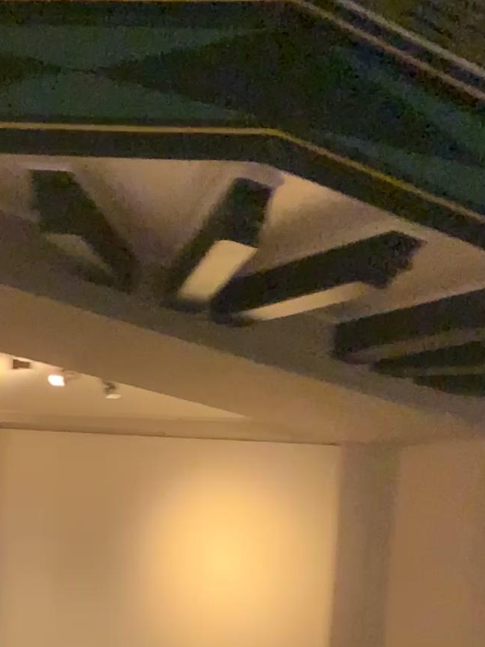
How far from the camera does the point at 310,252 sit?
145 inches

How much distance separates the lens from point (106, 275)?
153 inches

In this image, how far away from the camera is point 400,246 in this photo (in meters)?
3.69

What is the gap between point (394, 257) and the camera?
3.74m

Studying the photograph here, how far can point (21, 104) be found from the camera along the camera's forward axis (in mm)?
3346

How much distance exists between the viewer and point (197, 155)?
3.27 metres

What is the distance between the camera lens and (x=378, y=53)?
355 centimetres

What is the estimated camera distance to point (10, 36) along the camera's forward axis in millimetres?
3421

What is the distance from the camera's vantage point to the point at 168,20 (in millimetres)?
3383

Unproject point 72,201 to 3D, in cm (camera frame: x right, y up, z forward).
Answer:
(-51, 37, 368)
